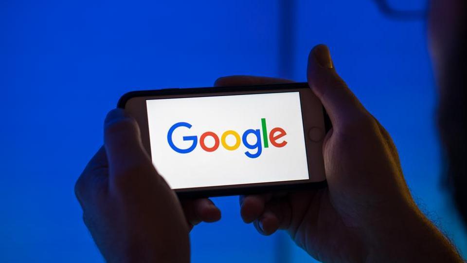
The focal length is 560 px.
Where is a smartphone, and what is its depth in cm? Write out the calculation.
Location: (233, 138)
Endpoints: (119, 106), (322, 144)
Span in pixels = √((322 - 119)² + (144 - 106)²) = 207 px
Physical span ≈ 13.7 cm
Depth = focal length × physical span / span in pixels = 560 × 13.7 / 207 = 37.1 cm
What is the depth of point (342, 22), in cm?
49.5
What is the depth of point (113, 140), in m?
0.303
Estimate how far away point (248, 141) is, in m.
0.371
